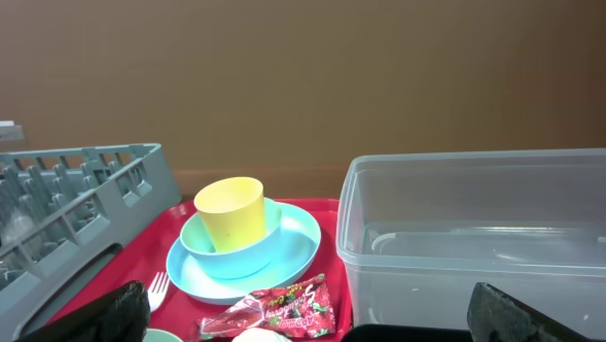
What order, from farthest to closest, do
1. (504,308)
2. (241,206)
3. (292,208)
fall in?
(292,208) → (241,206) → (504,308)

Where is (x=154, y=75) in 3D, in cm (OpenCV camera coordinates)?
(-28.0, -18.0, 63.5)

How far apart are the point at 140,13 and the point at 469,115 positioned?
596 mm

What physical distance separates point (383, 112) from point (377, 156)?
8.74 inches

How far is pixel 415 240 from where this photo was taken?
389mm

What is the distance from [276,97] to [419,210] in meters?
0.33

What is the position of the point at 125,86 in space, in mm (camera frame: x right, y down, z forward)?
(-347, -165, 656)

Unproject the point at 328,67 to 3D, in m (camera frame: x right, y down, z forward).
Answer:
(0.044, -0.175, 0.566)

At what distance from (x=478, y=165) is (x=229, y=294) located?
0.975 ft

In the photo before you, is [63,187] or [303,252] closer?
[303,252]

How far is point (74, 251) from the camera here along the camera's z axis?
372 millimetres

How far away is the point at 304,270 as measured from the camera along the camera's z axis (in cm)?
34.4

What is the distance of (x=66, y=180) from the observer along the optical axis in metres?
0.58

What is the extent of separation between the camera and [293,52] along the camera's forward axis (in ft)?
1.86

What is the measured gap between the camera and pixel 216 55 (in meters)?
0.60

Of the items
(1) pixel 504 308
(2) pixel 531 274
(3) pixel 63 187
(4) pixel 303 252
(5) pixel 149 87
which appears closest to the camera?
(1) pixel 504 308

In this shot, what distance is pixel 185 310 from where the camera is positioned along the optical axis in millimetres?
341

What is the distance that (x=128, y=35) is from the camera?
613 millimetres

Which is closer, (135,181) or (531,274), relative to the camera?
(531,274)

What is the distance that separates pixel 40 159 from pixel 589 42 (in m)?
0.93

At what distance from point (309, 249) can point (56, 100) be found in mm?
655

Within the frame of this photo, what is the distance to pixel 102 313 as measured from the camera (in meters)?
0.07

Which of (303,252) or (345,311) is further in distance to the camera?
(303,252)
